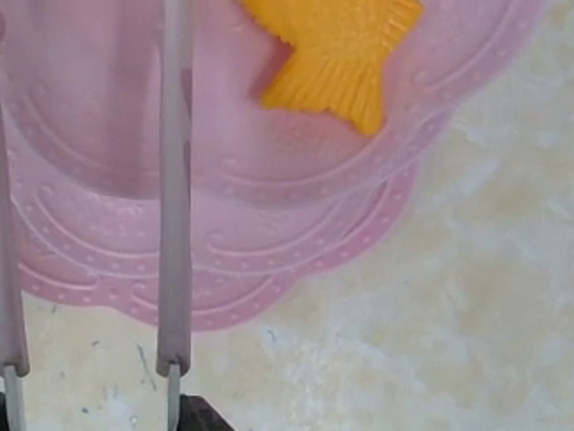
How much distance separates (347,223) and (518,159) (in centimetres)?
9.9

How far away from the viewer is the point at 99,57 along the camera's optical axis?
0.181 m

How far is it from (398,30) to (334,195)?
3.9 cm

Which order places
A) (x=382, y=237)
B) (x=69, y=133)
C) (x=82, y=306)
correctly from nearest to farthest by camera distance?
(x=69, y=133) < (x=82, y=306) < (x=382, y=237)

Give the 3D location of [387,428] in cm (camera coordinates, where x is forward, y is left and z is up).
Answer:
(40.3, -5.1, -11.0)

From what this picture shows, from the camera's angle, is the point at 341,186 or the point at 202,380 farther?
the point at 202,380

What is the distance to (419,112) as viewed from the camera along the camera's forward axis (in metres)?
0.196

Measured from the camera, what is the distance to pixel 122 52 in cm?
18.3

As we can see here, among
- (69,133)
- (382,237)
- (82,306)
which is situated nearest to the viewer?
(69,133)

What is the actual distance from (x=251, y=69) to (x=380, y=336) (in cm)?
23.9

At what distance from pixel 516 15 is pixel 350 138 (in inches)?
1.81

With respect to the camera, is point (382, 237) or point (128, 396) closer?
point (128, 396)

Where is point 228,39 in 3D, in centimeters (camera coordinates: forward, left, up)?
(19.3, 1.5, 4.3)

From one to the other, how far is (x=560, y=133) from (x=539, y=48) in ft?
0.144

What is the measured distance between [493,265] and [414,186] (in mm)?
58

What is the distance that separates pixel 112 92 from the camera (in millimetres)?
182

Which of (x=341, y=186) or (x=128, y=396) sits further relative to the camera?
(x=128, y=396)

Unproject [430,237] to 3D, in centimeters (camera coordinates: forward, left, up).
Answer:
(41.3, -7.0, -1.2)

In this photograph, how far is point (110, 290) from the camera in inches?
14.64

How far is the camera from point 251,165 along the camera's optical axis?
190 mm

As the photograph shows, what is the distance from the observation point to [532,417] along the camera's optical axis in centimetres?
41.6

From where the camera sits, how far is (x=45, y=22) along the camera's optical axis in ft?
0.581

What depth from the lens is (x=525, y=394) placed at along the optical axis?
16.40 inches
